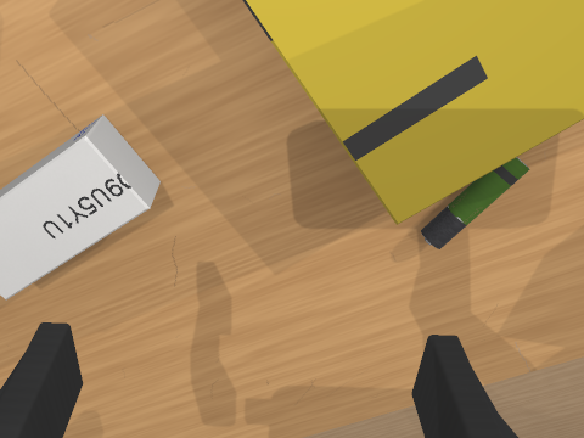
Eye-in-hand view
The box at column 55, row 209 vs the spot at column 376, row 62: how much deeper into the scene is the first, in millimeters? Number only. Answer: 28
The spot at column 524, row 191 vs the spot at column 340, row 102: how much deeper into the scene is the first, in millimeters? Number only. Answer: 56
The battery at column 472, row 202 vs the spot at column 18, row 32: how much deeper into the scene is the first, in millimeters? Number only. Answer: 31
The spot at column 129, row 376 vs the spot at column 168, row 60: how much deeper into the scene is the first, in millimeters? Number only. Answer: 74
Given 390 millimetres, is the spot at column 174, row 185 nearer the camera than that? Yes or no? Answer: Yes
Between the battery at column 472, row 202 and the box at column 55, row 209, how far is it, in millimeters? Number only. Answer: 152
